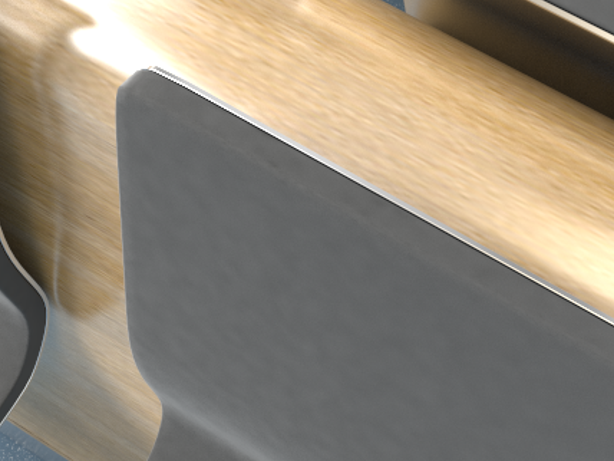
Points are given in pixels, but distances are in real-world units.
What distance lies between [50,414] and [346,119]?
77cm

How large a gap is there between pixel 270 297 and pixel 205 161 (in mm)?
116

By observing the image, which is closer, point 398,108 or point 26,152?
point 398,108

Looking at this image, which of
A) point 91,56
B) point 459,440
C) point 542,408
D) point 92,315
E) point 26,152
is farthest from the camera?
point 92,315

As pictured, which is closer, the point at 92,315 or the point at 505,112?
the point at 505,112

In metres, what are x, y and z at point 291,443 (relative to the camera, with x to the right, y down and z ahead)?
(-0.01, 0.17, 1.00)

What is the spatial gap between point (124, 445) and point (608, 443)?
806mm

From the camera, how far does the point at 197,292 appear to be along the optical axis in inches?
36.3

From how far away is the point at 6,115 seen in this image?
1053 mm

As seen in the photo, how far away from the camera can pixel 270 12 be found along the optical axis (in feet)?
3.06

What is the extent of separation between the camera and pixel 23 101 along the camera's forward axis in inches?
40.1

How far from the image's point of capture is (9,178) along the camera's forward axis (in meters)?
1.13

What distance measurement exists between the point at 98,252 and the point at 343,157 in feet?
1.07

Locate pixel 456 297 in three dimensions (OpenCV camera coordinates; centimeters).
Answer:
(9, 4, 75)

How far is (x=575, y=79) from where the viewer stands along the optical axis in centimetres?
116

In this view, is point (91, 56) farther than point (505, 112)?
Yes

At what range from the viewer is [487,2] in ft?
3.37

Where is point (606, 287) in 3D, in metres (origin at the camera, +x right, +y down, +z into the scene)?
(0.20, 0.04, 0.84)

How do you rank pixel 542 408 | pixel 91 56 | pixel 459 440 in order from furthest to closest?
1. pixel 91 56
2. pixel 459 440
3. pixel 542 408

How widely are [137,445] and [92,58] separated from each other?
1.97 ft

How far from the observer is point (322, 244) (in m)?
0.79

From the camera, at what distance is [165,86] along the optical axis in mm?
807

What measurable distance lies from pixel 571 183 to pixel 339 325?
184 millimetres
